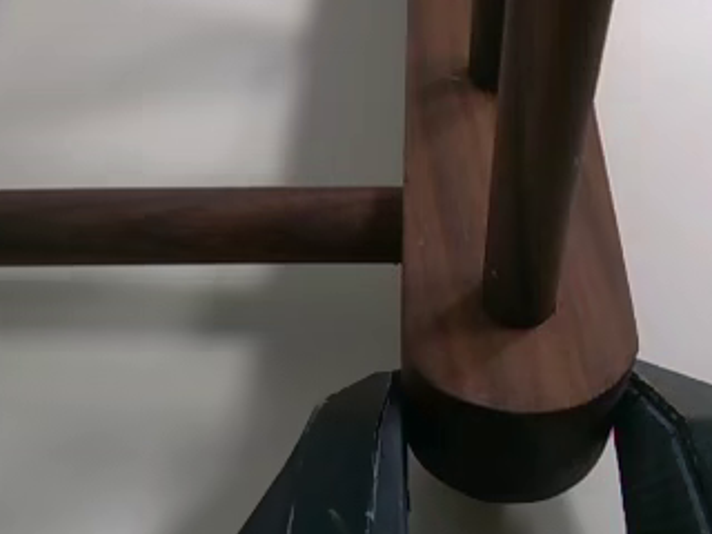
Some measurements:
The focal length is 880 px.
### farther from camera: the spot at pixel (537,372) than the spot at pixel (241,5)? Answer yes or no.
no

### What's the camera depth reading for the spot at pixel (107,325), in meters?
0.119 metres

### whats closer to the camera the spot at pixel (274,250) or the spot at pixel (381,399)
the spot at pixel (381,399)

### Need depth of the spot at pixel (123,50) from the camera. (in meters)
0.160 metres

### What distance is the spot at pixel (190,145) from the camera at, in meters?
0.143 metres

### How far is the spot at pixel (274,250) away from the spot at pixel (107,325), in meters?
0.027 metres

